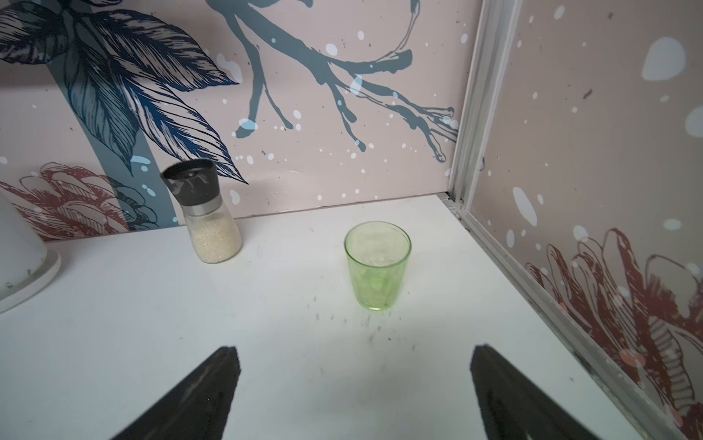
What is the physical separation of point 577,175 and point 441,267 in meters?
0.199

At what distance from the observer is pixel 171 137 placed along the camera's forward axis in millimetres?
418

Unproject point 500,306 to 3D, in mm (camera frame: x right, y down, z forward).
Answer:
(182, 100, 301)

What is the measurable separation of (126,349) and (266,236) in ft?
0.671

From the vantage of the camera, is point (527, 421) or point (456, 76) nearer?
point (527, 421)

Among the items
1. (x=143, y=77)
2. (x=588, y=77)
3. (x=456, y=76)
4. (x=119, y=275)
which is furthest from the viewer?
(x=456, y=76)

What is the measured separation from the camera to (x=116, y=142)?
40.8 centimetres

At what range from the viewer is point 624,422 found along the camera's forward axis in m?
0.208

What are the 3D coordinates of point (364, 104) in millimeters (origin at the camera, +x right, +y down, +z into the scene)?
(23, -193, 449)

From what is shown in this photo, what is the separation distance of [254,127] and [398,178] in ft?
0.969

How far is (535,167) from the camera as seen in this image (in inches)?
14.51

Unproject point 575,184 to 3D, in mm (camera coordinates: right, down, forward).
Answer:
(287, -40, 316)

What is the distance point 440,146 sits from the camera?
1.702ft

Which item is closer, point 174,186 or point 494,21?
point 174,186

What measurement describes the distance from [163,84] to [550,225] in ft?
2.018

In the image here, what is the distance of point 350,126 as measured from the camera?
46.3 centimetres

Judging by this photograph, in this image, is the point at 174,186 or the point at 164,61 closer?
the point at 174,186

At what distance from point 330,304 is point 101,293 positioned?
29.7 centimetres

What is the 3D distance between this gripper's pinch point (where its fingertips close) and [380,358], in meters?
0.180

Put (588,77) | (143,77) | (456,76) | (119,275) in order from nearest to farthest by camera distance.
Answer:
(588,77)
(119,275)
(143,77)
(456,76)

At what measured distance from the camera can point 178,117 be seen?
405mm

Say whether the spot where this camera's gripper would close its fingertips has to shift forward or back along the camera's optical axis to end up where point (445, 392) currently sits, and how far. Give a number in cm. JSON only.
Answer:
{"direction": "forward", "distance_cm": 13.3}

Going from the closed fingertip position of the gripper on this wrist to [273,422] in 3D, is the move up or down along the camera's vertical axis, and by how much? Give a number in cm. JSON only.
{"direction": "down", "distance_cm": 11.1}

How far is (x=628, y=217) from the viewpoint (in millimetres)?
266

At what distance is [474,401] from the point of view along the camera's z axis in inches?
8.77

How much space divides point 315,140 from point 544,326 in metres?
0.423

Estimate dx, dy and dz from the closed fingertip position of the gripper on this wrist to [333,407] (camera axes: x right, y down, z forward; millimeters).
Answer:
(-17, 105, 122)
